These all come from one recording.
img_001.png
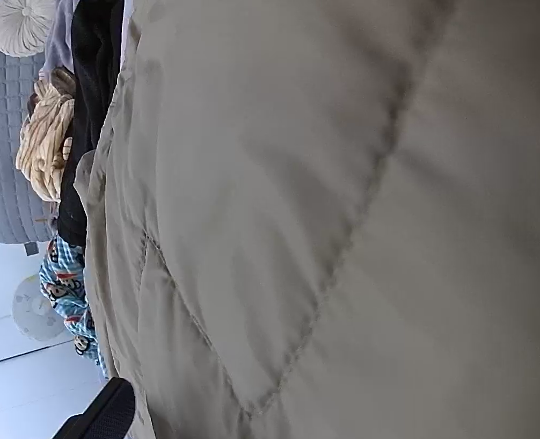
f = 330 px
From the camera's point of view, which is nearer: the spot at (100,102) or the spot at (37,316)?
The spot at (100,102)
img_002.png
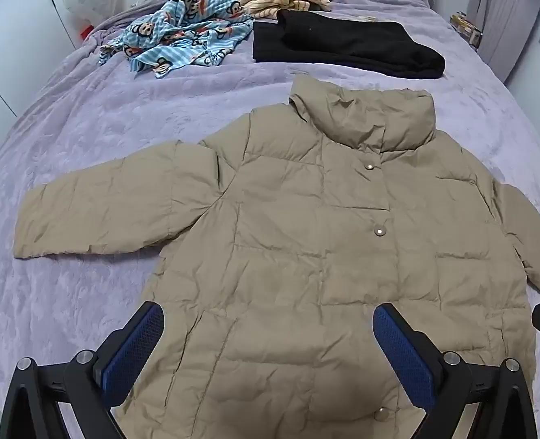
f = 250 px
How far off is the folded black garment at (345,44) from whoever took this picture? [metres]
0.5 metres
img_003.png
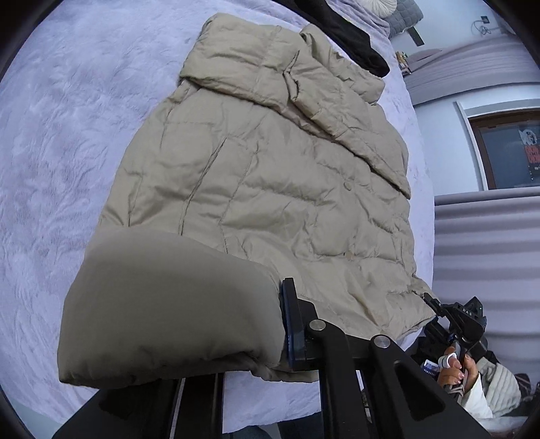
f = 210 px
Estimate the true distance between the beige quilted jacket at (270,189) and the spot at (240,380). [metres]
0.2 metres
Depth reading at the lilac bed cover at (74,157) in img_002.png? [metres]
0.4 metres
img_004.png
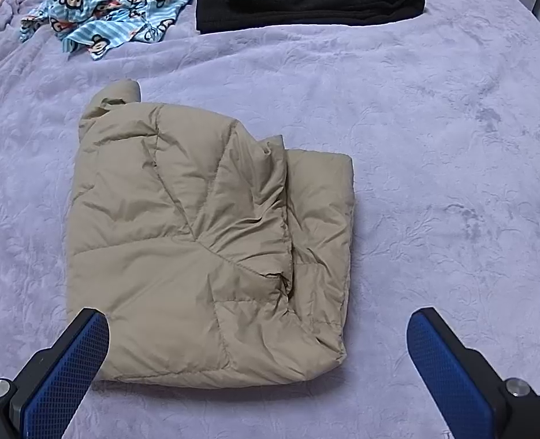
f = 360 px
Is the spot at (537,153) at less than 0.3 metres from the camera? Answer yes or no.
No
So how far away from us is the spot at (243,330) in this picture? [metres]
0.3 metres
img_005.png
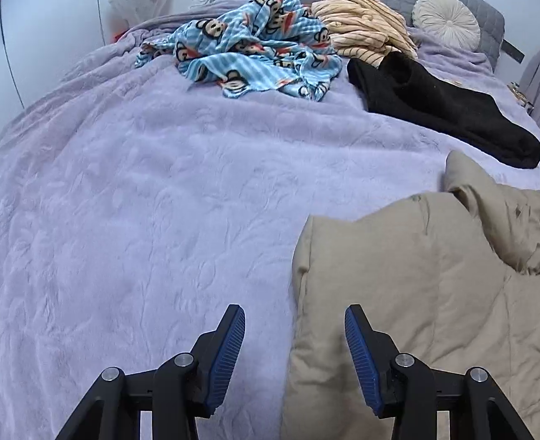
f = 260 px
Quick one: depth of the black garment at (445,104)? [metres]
0.4 metres
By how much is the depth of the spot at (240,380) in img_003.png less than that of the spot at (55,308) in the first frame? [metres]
0.5 metres
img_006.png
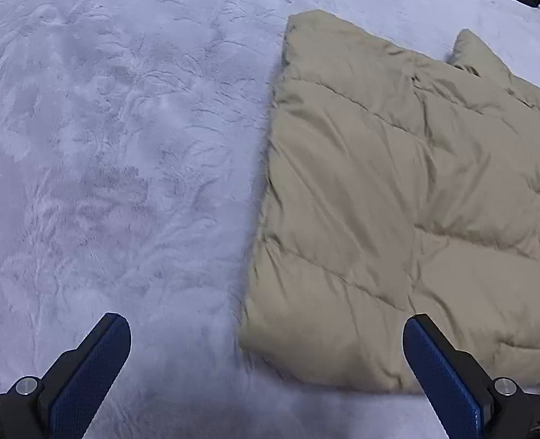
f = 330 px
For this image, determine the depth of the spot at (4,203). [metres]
0.2 metres
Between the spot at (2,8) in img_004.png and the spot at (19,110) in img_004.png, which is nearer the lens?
The spot at (19,110) in img_004.png
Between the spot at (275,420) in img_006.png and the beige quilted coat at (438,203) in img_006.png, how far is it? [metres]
0.2 metres
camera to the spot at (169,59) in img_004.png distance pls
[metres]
0.6 metres
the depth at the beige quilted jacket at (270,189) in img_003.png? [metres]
0.2 metres
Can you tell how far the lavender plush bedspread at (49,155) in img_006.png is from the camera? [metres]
0.2 metres
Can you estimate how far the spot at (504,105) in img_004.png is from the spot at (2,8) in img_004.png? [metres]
1.5 metres
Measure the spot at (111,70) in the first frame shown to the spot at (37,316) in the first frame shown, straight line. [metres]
2.0 metres
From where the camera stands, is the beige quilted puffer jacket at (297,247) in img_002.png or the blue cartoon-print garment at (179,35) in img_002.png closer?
The beige quilted puffer jacket
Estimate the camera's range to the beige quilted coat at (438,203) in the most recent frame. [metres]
0.2 metres
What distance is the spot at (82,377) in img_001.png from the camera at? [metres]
1.7 metres
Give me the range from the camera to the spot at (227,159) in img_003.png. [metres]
0.2 metres
